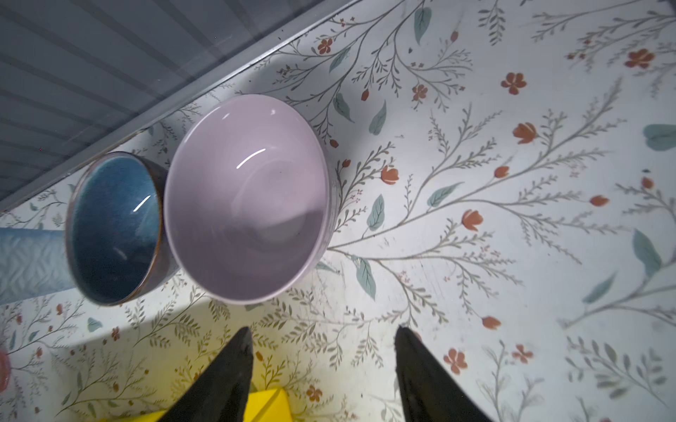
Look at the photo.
<question>Tell me which is closer to the gripper: the lilac bowl at (250, 191) or the blue bowl at (120, 260).</question>
<answer>The lilac bowl.</answer>
